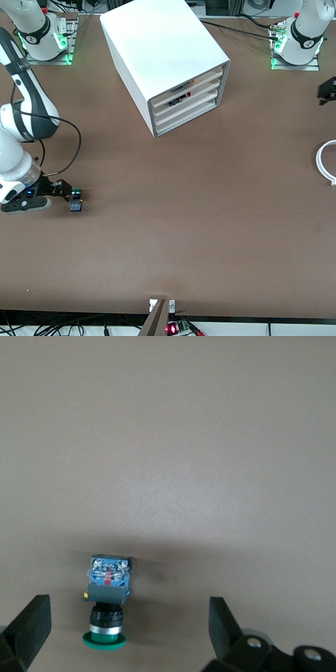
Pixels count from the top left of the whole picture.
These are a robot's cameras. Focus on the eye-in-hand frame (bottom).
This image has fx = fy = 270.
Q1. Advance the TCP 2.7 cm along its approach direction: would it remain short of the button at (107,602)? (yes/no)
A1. yes

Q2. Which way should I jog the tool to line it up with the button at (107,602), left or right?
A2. left

